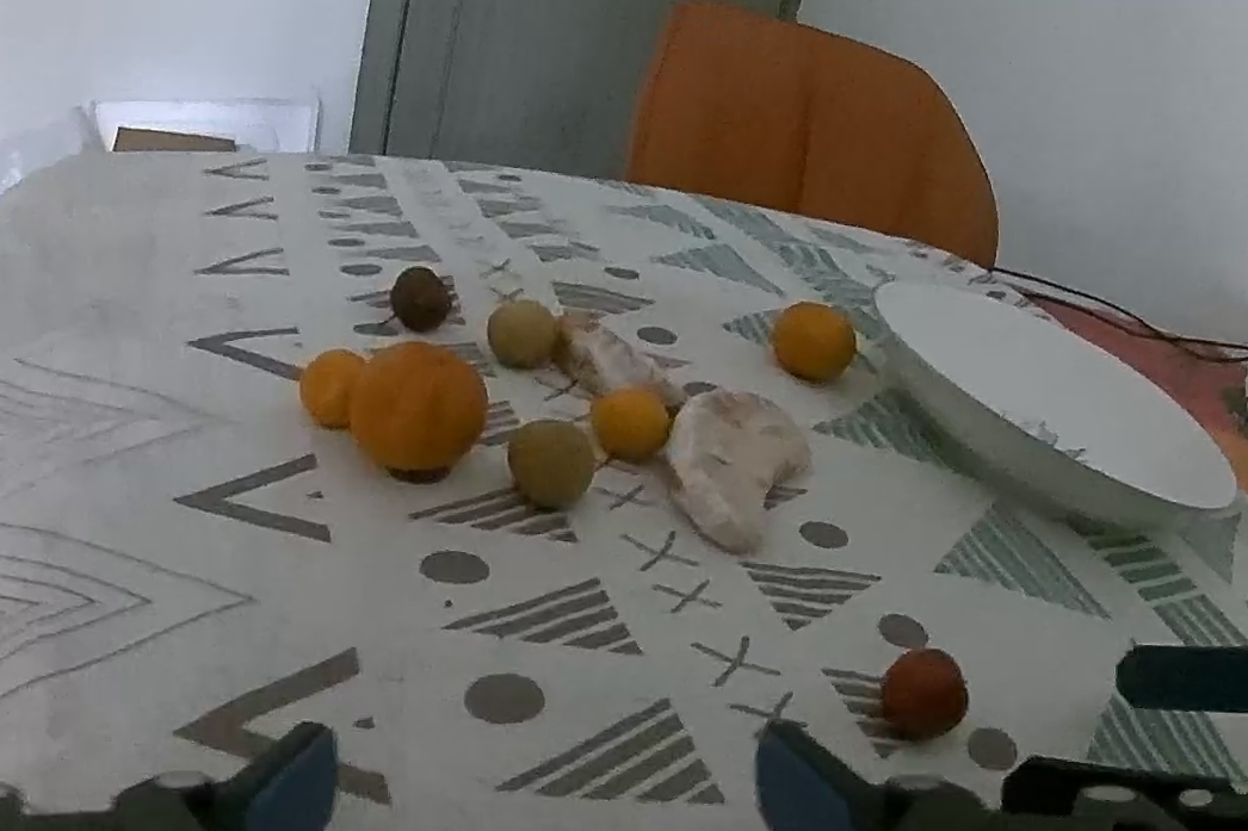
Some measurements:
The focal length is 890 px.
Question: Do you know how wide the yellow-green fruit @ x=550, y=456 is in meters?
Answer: 0.026

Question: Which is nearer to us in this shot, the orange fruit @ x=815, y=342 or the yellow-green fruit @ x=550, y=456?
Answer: yellow-green fruit

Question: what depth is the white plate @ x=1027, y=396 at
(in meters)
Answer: 0.432

